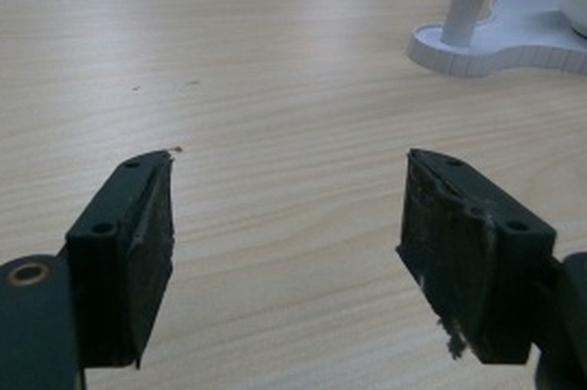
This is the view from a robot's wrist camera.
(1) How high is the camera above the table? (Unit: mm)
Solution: Roughly 121mm.
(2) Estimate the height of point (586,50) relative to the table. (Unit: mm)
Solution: Roughly 17mm.
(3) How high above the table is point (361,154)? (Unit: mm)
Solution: Roughly 0mm.
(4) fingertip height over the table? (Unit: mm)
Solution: Roughly 53mm.
